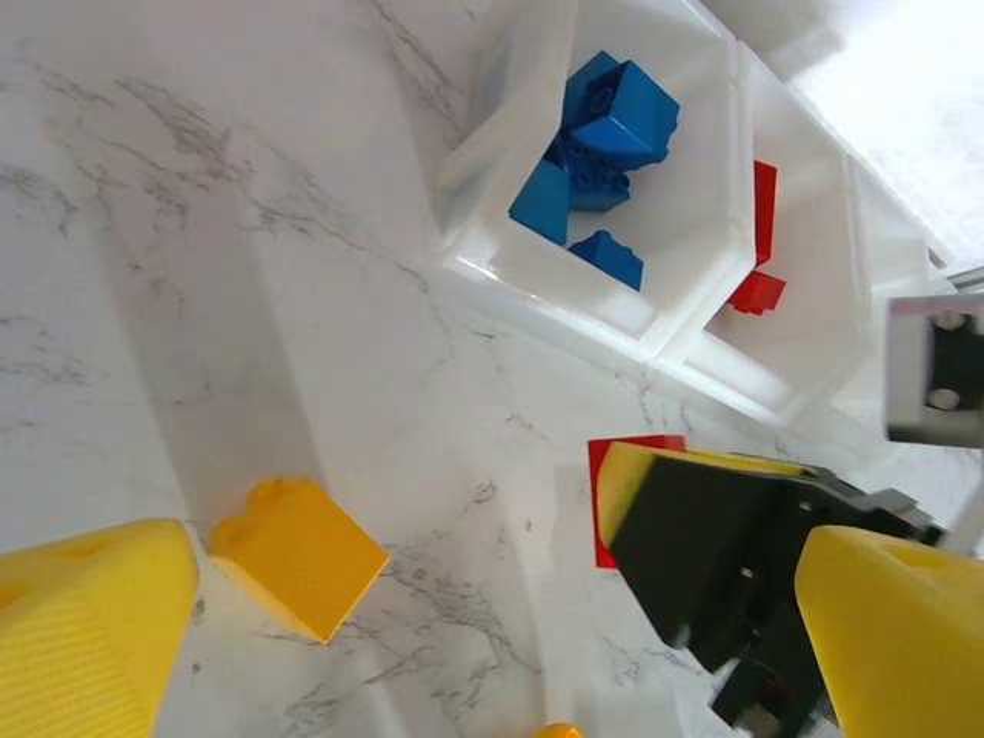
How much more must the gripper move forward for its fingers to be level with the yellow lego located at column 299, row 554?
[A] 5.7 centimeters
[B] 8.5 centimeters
A
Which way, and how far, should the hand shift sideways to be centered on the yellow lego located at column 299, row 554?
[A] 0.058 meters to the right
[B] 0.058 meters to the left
B
